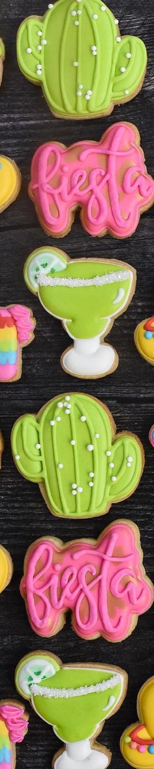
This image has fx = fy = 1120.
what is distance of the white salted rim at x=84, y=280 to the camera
It's 79.9 centimeters away.
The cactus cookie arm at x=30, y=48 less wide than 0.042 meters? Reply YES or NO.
YES
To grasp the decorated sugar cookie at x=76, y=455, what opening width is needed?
Maybe 9.6 centimeters.
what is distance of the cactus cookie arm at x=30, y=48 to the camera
Somewhere near 79.5 centimeters.
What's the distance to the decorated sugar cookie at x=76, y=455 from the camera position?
It's roughly 80.3 centimeters from the lens.
